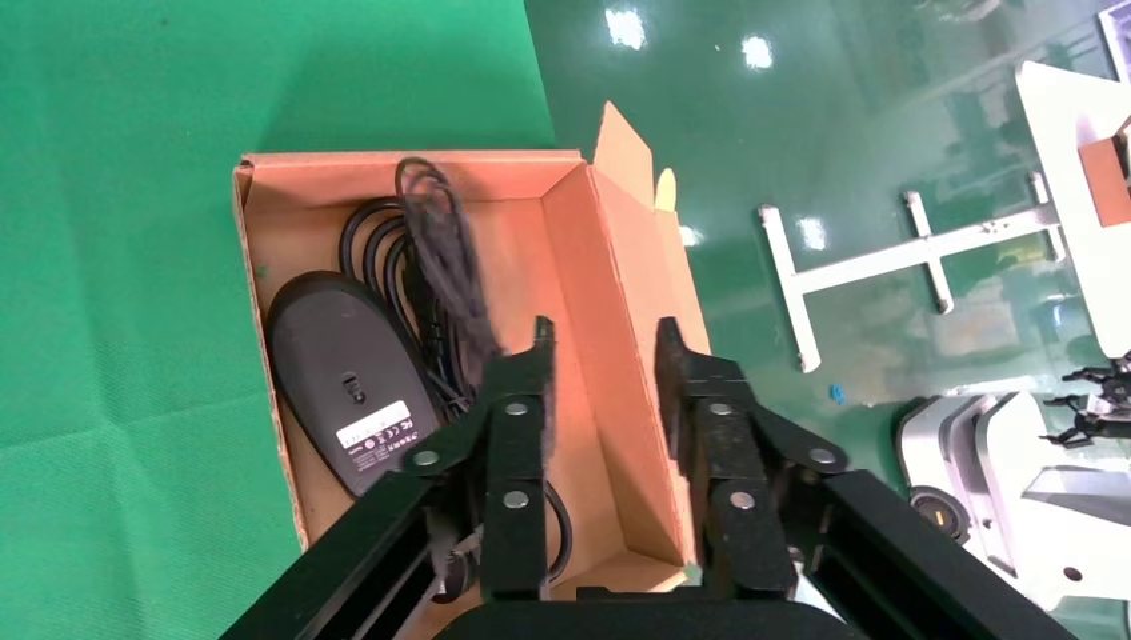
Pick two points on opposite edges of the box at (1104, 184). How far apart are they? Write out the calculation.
True size ~ 16.2 cm
Opposite edges: (1104, 139), (1104, 227)
Size in the image = 227 - 139 = 88 px
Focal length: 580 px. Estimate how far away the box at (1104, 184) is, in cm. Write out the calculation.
Depth = focal length * true size / size in the image = 580 * 16.2 / 88 = 106.8 cm
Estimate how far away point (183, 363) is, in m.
0.249
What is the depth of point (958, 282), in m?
2.092
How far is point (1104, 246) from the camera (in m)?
1.072
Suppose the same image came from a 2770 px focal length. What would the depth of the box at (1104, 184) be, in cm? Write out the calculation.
Depth = focal length * true size / size in the image = 2770 * 16.2 / 88 = 509.9 cm
